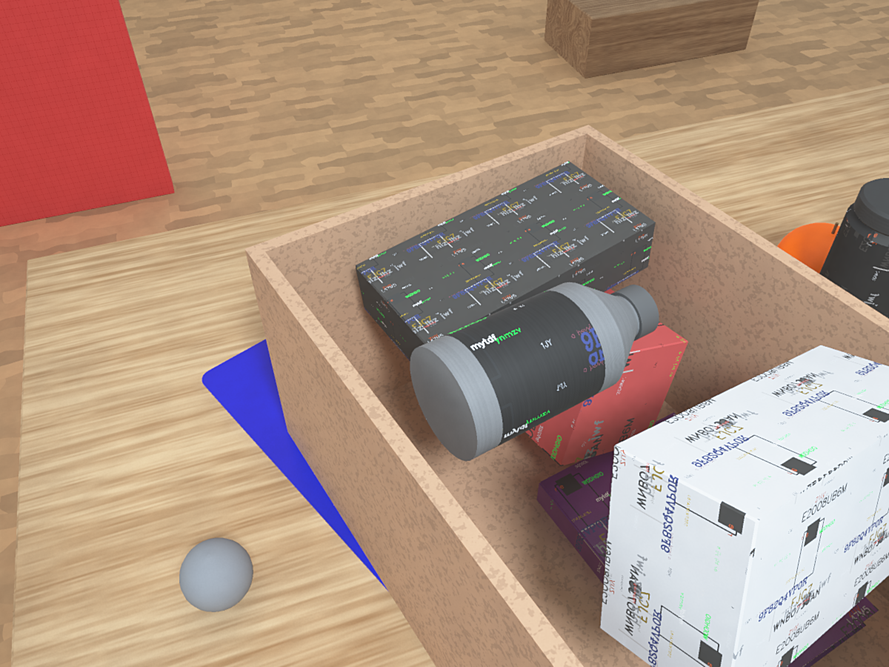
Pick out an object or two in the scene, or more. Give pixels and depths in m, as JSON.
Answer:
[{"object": "bottle", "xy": [527, 363], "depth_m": 0.374}, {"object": "ball", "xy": [215, 574], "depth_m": 0.444}]

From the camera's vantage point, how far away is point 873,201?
20.30 inches

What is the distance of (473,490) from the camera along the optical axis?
20.67 inches

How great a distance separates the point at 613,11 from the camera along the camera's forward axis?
2.640 m

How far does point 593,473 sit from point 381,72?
2535 mm

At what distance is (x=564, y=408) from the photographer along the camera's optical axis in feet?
1.308

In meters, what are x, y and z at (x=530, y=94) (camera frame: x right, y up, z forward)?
(0.297, 0.830, 2.670)

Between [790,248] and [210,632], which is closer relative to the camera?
[210,632]

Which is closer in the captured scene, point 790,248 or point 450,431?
point 450,431

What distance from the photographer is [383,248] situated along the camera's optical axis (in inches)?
19.53

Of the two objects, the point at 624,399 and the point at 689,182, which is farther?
the point at 689,182

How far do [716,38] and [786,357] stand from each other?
107.59 inches

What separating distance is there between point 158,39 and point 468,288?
9.870 ft

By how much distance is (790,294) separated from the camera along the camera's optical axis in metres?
0.440

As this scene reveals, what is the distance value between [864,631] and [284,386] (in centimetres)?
38.5

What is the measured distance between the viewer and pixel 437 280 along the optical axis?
46.0 centimetres

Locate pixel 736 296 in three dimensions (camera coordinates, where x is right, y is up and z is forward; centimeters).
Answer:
(18.1, 2.3, 47.7)

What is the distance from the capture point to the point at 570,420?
0.470m
